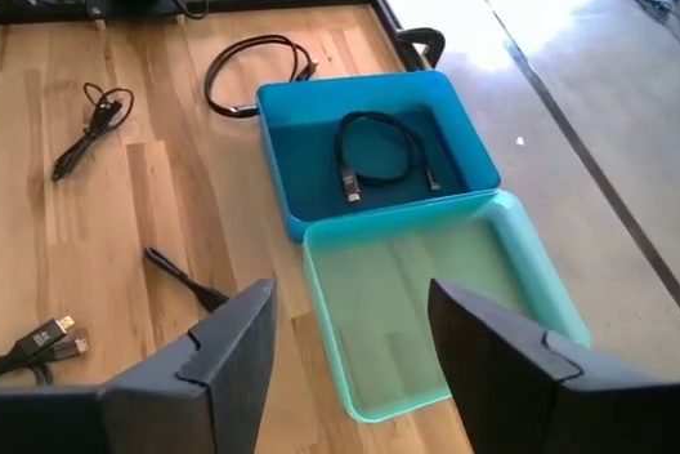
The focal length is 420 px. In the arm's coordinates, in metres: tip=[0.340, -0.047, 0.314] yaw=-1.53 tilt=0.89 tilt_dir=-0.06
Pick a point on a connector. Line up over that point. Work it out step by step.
Connector: at (52, 330)
Going straight down, the gripper lands at: (287, 416)
Gap right in the picture: about -0.220 m
Gap up in the picture: about 0.064 m
Picture right, in the arm's axes = (cos(yaw), sin(yaw)) = (cos(-1.53), sin(-1.53)) = (0.041, -0.999)
Picture up, in the arm's axes = (-sin(yaw), cos(yaw)) = (0.999, 0.041)
Move = gap right * picture right + gap up * picture up = -0.220 * (0.041, -0.999) + 0.064 * (0.999, 0.041) = (0.055, 0.222) m
Target = tip + move = (0.340, -0.047) + (0.055, 0.222) = (0.395, 0.175) m
Distance to move = sqrt(0.055^2 + 0.222^2) = 0.229 m
Lined up before the move (within 0.02 m)? 0.229 >= 0.02, so no
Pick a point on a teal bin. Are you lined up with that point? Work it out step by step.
Teal bin: at (464, 240)
Going straight down, the gripper lands at: (287, 416)
Gap right in the picture: about 0.208 m
Gap up in the picture: about 0.198 m
Picture right, in the arm's axes = (cos(yaw), sin(yaw)) = (cos(-1.53), sin(-1.53)) = (0.041, -0.999)
Picture up, in the arm's axes = (-sin(yaw), cos(yaw)) = (0.999, 0.041)
Move = gap right * picture right + gap up * picture up = 0.208 * (0.041, -0.999) + 0.198 * (0.999, 0.041) = (0.206, -0.200) m
Target = tip + move = (0.340, -0.047) + (0.206, -0.200) = (0.546, -0.247) m
Distance to move = sqrt(0.206^2 + (-0.200)^2) = 0.287 m
Lined up (within 0.02 m)? 0.287 >= 0.02, so no
